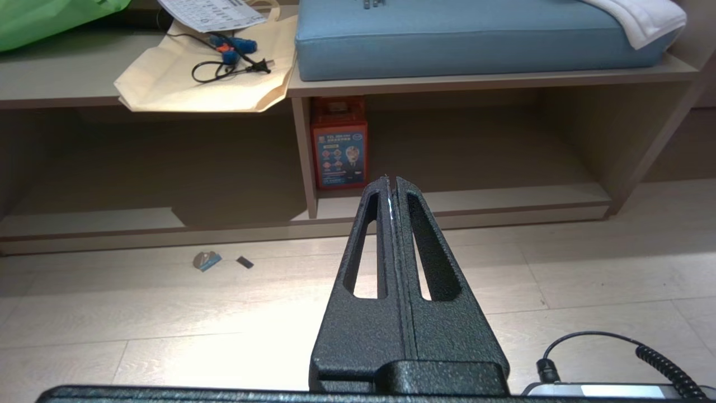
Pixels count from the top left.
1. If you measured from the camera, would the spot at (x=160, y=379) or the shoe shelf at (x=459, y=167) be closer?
Going with the spot at (x=160, y=379).
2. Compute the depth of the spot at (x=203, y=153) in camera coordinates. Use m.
Approximately 1.087 m.
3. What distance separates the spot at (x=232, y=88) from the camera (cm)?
The camera is 64.4 cm from the spot at (x=232, y=88).
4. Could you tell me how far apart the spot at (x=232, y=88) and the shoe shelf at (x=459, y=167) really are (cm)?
approx 65.7 cm
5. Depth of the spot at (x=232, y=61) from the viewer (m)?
Looks like 0.710 m.
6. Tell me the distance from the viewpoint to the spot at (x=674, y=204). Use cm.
It's 104.4 cm away.
